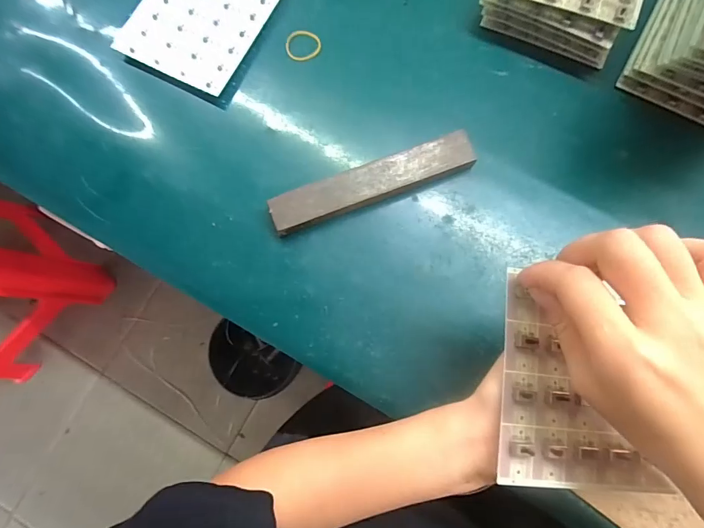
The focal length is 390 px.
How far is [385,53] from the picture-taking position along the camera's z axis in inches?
15.27

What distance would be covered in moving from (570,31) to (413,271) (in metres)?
0.261

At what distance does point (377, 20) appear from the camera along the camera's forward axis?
394 mm

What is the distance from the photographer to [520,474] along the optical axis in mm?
223

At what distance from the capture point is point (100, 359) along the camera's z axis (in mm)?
1032

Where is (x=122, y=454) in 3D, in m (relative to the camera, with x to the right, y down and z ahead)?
(-0.609, 0.505, 1.025)

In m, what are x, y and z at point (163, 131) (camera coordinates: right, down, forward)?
(-0.180, -0.126, 0.367)

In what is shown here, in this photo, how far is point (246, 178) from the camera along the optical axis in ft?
1.202

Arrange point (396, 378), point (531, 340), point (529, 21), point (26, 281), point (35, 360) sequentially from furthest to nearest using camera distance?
point (35, 360), point (26, 281), point (529, 21), point (396, 378), point (531, 340)

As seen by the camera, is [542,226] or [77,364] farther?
[77,364]

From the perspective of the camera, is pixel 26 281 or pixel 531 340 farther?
pixel 26 281

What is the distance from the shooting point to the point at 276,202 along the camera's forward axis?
1.123ft

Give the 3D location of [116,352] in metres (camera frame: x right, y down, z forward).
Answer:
(-0.635, 0.238, 1.042)

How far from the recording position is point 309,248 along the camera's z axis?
35.3 cm

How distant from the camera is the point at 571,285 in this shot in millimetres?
188

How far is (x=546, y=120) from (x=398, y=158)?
0.501ft

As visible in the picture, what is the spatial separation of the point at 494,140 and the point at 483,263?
120 millimetres

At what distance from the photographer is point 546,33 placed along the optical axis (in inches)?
14.40

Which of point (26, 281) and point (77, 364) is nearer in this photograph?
point (26, 281)

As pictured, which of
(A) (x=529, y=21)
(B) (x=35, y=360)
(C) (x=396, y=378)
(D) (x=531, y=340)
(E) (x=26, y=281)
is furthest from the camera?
(B) (x=35, y=360)

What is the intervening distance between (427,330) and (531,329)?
113 mm

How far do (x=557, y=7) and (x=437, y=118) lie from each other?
0.135 meters
